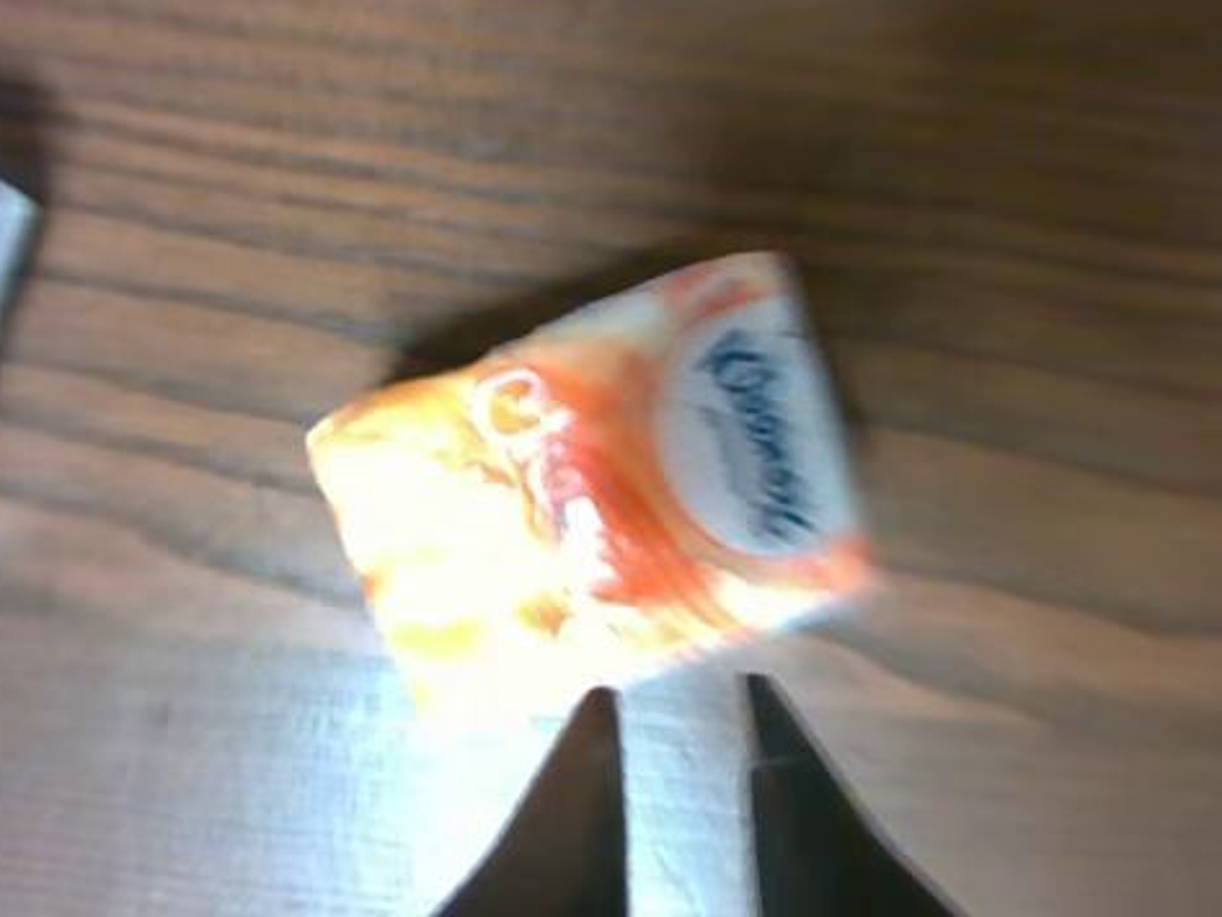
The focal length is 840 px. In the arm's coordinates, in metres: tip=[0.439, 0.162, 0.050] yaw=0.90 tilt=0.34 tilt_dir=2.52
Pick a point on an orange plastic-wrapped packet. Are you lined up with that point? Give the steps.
Orange plastic-wrapped packet: pixel (592, 489)
Spot straight below the gripper: (659, 671)
Error right in the picture ≈ -0.010 m
Error up in the picture ≈ 0.027 m
Picture right, in the arm's axes = (cos(yaw), sin(yaw)) = (cos(0.90), sin(0.90)) = (0.622, 0.783)
Picture up, in the arm's axes = (-sin(yaw), cos(yaw)) = (-0.783, 0.622)
Move = error right × picture right + error up × picture up = -0.010 × (0.622, 0.783) + 0.027 × (-0.783, 0.622) = (-0.027, 0.009) m
New position = tip + move = (0.439, 0.162) + (-0.027, 0.009) = (0.412, 0.171) m
Distance to move = √((-0.027)² + 0.009²) = 0.028 m
Lined up (within 0.02 m)? 0.028 ≥ 0.02, so no
